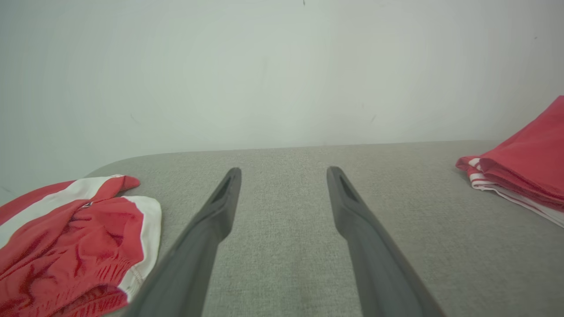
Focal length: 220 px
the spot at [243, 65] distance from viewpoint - 0.46 m
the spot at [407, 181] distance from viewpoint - 0.27 m
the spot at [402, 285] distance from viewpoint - 0.06 m
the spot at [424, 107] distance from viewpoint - 0.53 m
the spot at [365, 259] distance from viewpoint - 0.07 m
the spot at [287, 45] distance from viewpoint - 0.45 m
